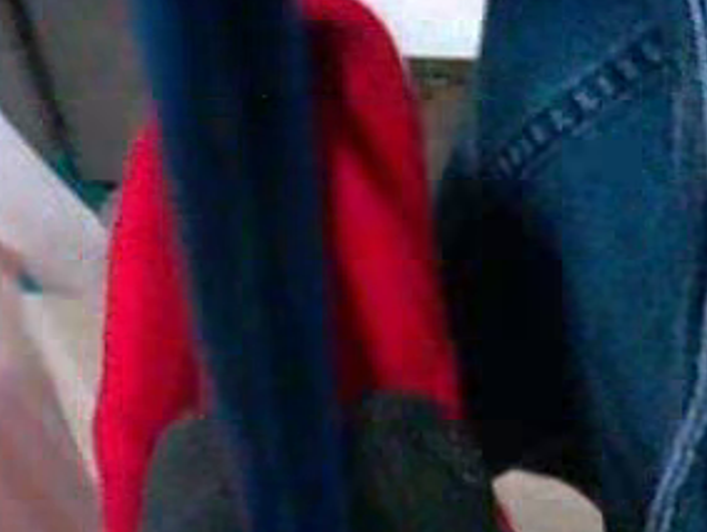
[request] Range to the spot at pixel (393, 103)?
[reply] around 0.111 m
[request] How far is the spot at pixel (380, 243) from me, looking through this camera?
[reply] around 0.105 m
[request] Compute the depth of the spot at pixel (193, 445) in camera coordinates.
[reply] around 0.076 m
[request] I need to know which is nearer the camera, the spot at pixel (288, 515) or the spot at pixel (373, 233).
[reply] the spot at pixel (288, 515)
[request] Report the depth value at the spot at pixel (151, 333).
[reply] around 0.105 m
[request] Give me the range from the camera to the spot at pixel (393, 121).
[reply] around 0.110 m
